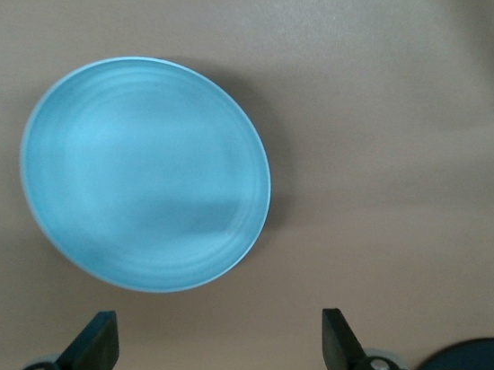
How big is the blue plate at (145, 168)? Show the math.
Physical span ~ 20.3 cm
Edge pixels: (22, 174), (269, 174)
Apparent span = 269 - 22 = 247 px
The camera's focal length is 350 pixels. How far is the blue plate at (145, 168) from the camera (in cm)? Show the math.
Depth = focal length * physical span / apparent span = 350 * 20.3 / 247 = 28.8 cm
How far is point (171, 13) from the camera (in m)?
0.255
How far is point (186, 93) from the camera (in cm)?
27.2
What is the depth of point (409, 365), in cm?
36.9
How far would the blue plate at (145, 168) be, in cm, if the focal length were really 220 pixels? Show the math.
Depth = focal length * physical span / apparent span = 220 * 20.3 / 247 = 18.1 cm
